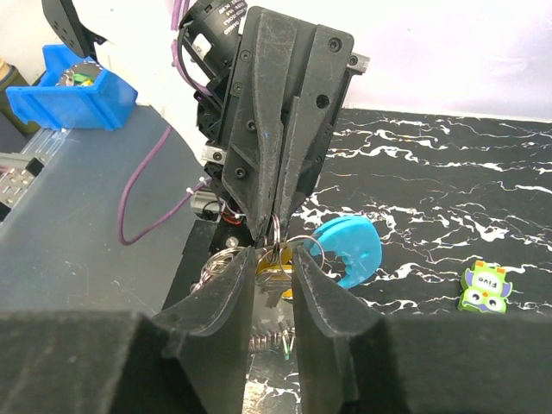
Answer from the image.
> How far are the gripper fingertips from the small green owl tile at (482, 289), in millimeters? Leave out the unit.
386
